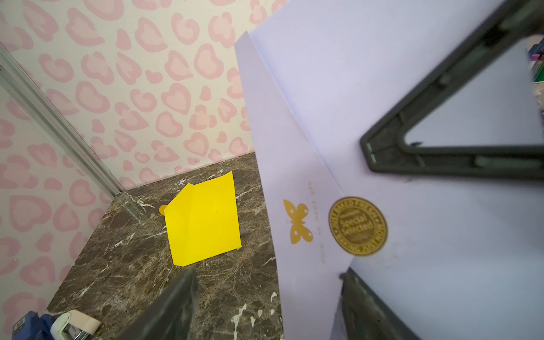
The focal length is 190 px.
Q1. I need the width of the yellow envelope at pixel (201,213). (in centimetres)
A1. around 14.3 cm

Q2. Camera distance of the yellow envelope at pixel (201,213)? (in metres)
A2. around 0.432 m

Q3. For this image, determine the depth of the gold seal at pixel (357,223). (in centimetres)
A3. around 8.0 cm

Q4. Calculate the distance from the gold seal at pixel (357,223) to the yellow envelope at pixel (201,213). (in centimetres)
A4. around 40.4 cm

